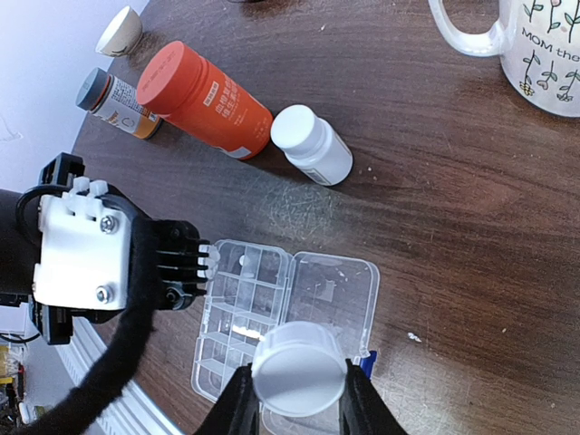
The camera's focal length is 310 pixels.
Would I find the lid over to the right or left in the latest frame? Left
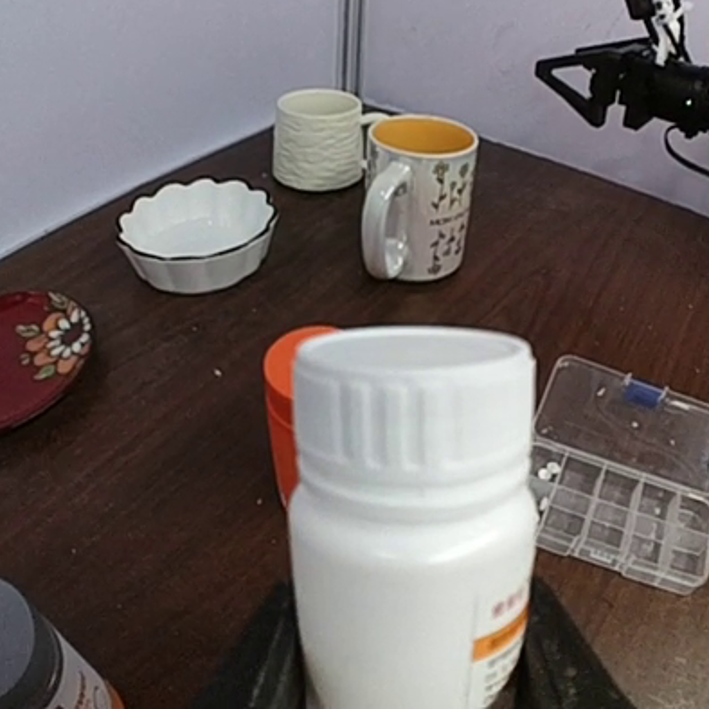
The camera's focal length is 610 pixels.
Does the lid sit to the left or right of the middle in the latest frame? Right
